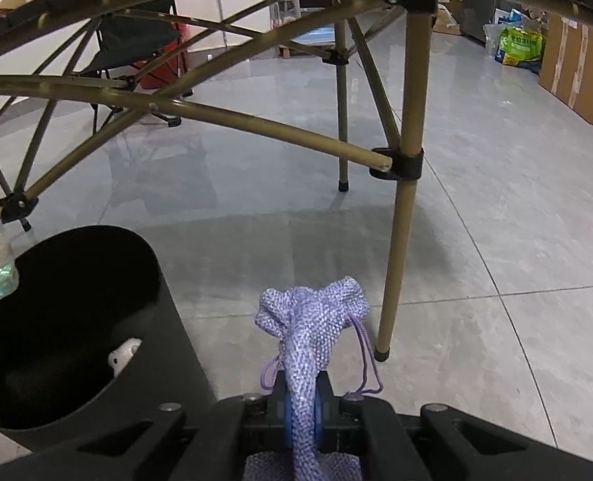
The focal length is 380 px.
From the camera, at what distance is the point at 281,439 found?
0.086 m

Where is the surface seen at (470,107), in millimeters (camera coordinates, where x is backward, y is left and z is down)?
(-1249, -635, -514)

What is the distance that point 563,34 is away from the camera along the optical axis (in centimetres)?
131.1

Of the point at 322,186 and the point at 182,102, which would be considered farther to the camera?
the point at 322,186

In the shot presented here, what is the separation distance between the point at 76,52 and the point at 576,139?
4.971 ft

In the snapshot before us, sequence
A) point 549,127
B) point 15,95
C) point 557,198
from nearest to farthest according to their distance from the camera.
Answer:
1. point 15,95
2. point 557,198
3. point 549,127

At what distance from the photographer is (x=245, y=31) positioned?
0.585 metres

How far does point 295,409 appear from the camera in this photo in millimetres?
103

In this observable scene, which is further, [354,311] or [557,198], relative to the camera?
[557,198]

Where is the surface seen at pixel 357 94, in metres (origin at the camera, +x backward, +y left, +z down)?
(-1.317, -0.219, -0.543)

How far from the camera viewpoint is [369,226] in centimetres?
73.8

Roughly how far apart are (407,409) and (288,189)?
0.540m

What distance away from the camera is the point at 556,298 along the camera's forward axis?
57.5 cm

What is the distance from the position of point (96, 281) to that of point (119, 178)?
68.2 centimetres

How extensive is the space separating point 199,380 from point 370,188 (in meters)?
0.607

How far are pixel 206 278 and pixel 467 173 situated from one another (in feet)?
2.218

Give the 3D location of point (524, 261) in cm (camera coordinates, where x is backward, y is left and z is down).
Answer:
(-64.8, -44.5, 2.9)

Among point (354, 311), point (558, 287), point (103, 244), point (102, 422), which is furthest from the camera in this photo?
point (558, 287)

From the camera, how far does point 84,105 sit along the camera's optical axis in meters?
1.586

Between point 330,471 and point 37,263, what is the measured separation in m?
0.371

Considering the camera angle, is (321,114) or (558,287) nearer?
(558,287)

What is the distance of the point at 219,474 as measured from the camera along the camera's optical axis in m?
0.056

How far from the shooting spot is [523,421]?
417 millimetres
